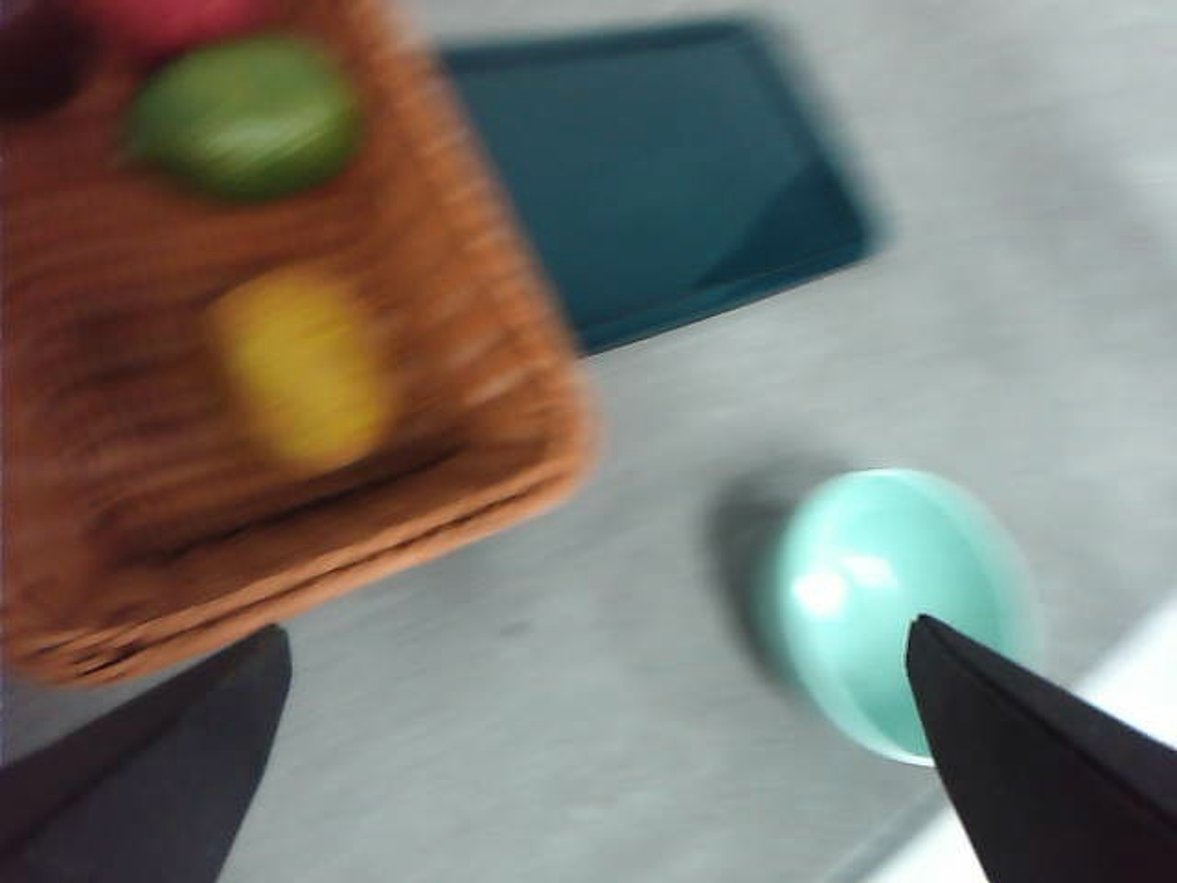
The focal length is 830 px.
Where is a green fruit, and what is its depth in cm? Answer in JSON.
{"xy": [251, 118], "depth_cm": 29.2}
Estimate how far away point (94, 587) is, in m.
0.25
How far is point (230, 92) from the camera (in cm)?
29.0
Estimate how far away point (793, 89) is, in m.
0.49
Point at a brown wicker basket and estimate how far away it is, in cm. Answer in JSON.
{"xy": [157, 543], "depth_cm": 28.2}
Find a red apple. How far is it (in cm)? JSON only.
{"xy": [149, 37], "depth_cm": 29.5}
